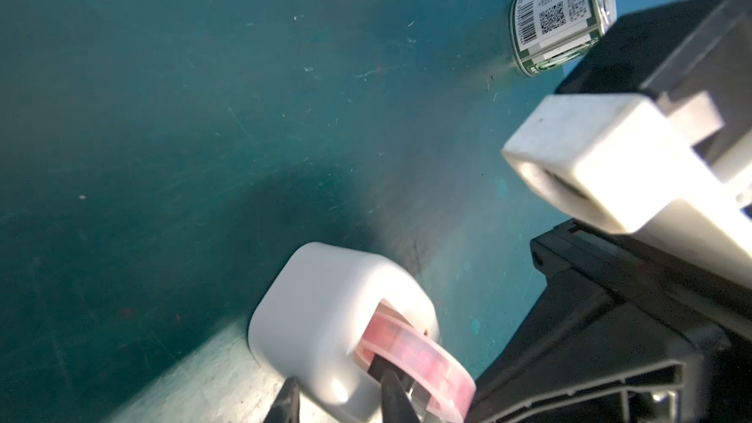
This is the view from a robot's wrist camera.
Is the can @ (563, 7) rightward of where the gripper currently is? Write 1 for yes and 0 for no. 1
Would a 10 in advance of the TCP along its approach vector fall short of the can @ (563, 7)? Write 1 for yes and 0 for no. 0
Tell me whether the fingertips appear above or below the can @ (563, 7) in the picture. below
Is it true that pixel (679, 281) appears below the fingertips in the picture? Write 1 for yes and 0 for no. 0
